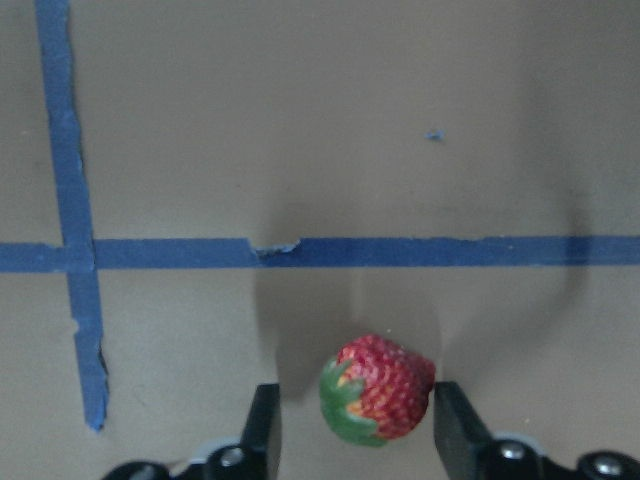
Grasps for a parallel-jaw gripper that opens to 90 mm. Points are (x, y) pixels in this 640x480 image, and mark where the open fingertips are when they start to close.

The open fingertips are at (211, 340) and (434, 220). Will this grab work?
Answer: No

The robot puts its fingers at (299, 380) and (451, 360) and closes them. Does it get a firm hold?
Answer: Yes

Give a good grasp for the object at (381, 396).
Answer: [[265, 423], [481, 316]]

